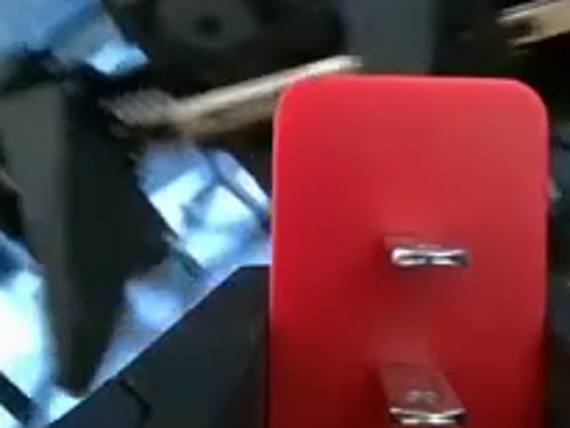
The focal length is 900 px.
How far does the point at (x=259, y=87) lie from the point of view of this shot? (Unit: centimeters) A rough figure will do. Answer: about 23 cm
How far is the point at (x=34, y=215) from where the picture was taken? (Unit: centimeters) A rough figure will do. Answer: about 21 cm
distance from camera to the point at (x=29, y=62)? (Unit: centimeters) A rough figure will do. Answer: about 24 cm
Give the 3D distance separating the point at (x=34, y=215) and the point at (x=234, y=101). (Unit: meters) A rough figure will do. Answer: about 0.06 m
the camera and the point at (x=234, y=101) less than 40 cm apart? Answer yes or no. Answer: yes
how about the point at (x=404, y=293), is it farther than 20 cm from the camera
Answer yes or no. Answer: no
